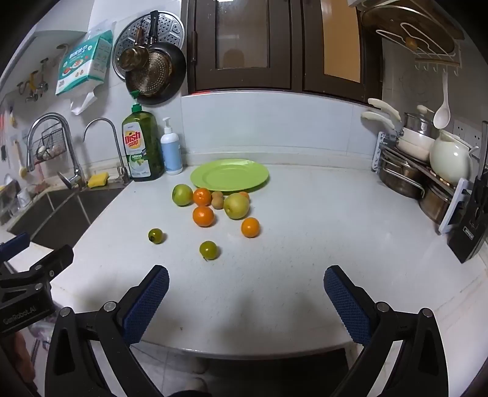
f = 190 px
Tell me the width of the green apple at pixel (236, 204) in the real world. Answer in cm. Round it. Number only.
5

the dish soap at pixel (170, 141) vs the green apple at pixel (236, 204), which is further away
dish soap

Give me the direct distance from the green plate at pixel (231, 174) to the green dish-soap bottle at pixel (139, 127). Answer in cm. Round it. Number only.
32

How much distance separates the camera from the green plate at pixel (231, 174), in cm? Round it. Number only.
55

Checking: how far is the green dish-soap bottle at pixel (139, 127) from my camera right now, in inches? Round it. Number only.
18

